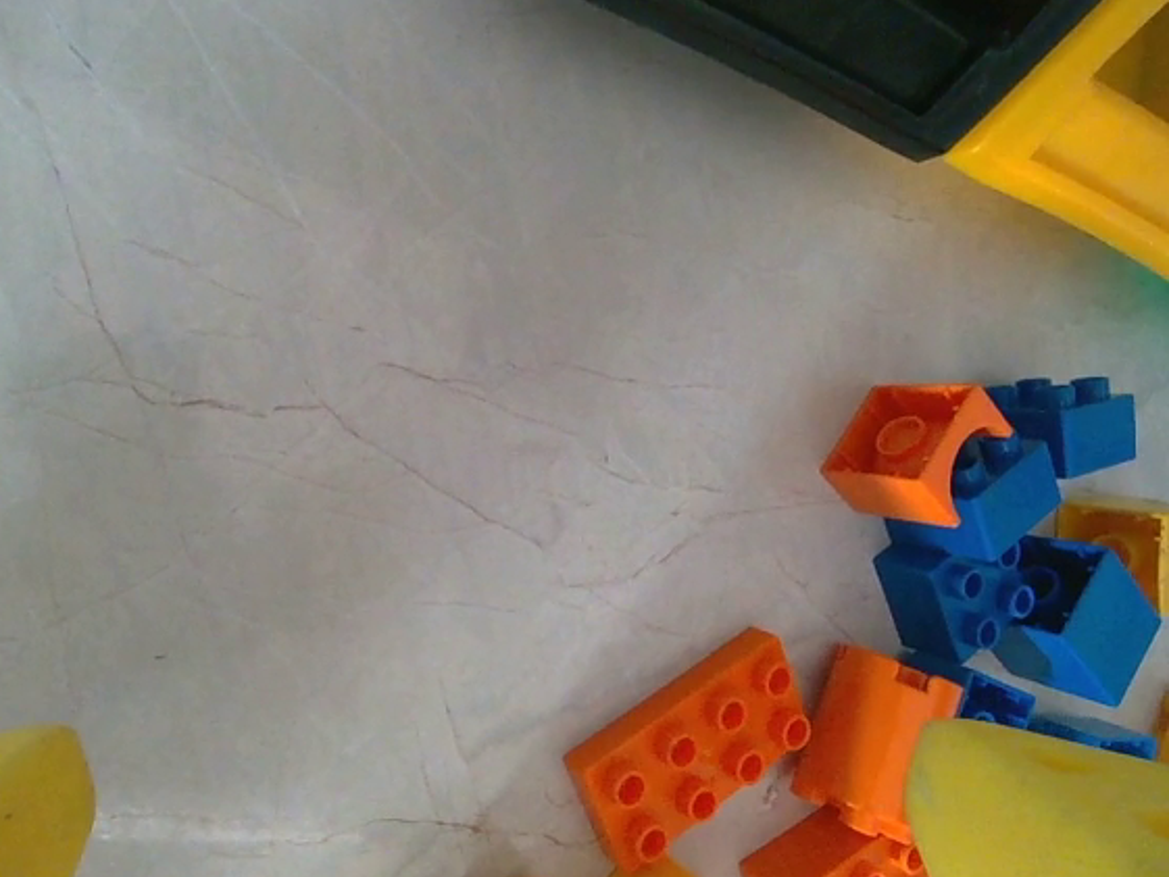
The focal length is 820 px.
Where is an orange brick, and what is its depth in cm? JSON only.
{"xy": [653, 775], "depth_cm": 19.5}
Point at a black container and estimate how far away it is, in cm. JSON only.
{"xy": [903, 46], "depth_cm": 17.2}
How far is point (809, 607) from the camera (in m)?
0.23
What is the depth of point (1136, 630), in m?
0.24
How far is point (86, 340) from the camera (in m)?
0.15
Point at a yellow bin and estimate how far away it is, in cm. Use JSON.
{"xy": [1074, 142], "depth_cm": 19.3}
